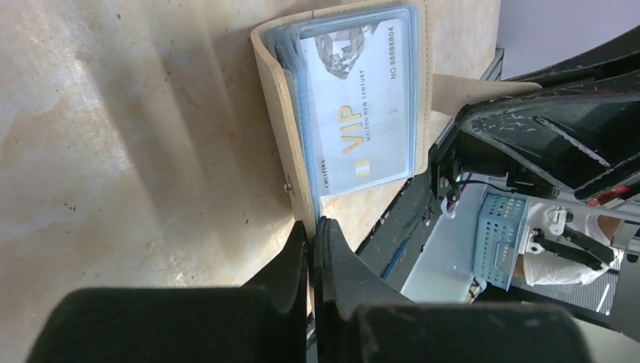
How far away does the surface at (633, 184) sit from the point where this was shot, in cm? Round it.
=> around 18 centimetres
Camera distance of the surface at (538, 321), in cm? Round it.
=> around 3 centimetres
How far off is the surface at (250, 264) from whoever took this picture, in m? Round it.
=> around 0.18 metres
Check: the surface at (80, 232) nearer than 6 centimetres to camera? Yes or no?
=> no
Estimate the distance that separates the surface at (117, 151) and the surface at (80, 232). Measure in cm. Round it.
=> around 3 centimetres
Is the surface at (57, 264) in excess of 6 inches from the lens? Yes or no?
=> no
